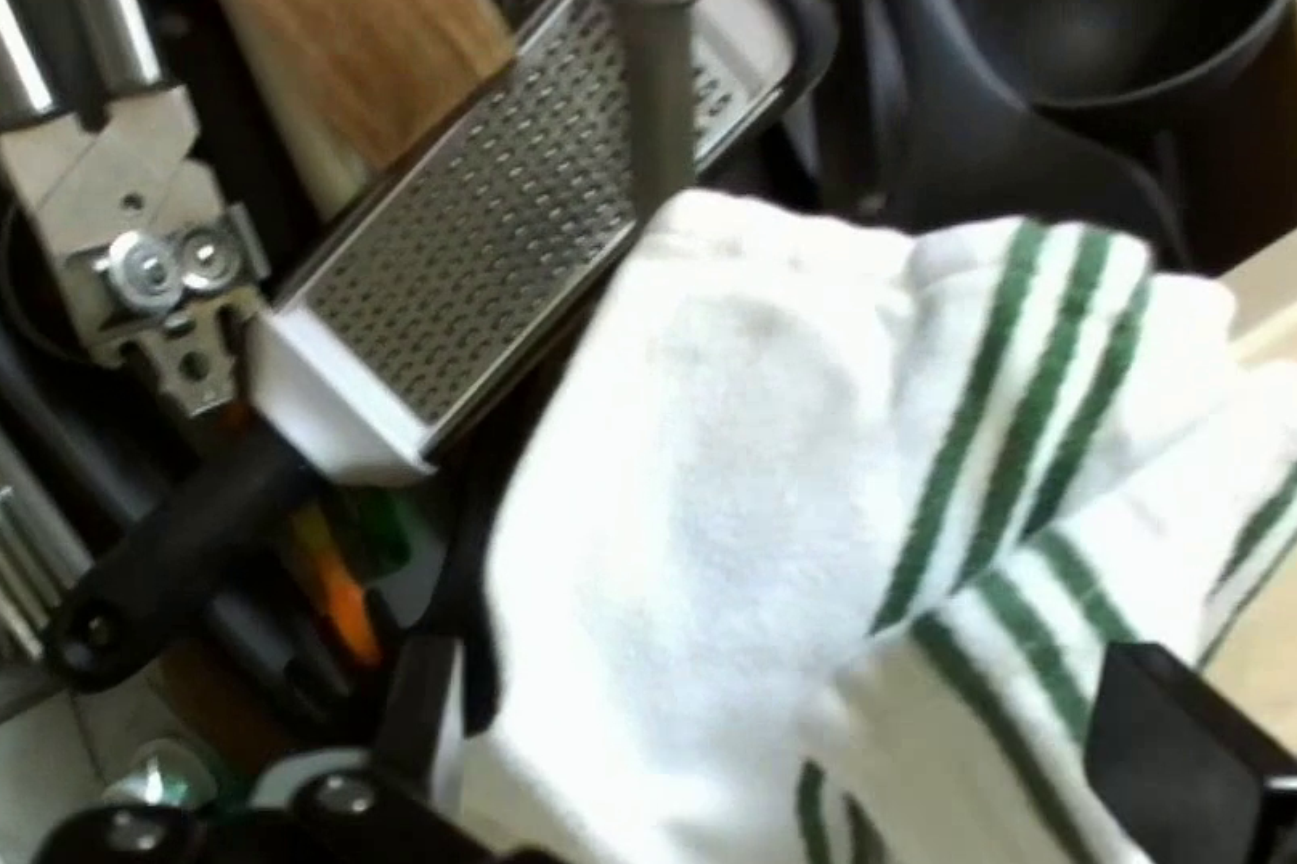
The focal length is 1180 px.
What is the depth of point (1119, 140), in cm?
31.1
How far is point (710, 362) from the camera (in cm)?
23.1
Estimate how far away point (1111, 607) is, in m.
0.207
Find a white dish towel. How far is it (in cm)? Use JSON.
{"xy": [915, 464], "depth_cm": 22.1}
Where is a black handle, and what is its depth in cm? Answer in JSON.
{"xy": [137, 598], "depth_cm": 32.1}
